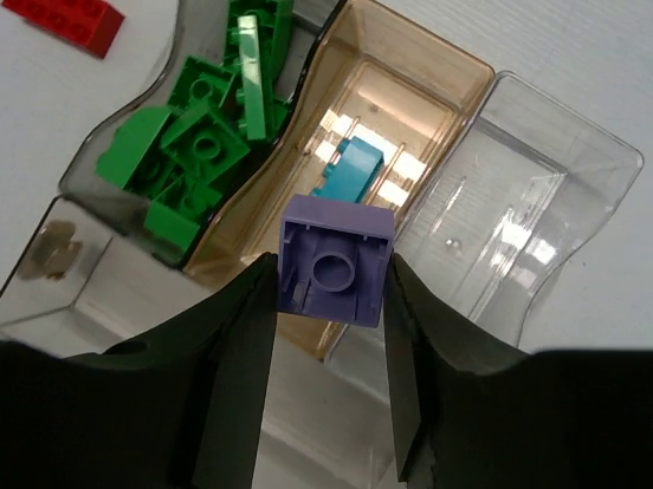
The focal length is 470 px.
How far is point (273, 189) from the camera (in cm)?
28.1
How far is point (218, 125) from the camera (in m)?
0.235
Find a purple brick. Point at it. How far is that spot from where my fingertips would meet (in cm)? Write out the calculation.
Where the fingertips would meet: pixel (332, 264), depth ~ 14.9 cm
Purple brick: pixel (336, 243), depth ~ 13.5 cm
Forward = object depth - fingertip depth = 13.5 - 14.9 = -1.4 cm
Right of the fingertips ~ 0.2 cm
Down from the fingertips ~ -0.7 cm
Straight-line distance = sqrt(forward**2 + right**2 + down**2) = sqrt((-1.4)**2 + 0.2**2 + (-0.7)**2) = 1.6 cm
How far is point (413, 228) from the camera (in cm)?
27.9
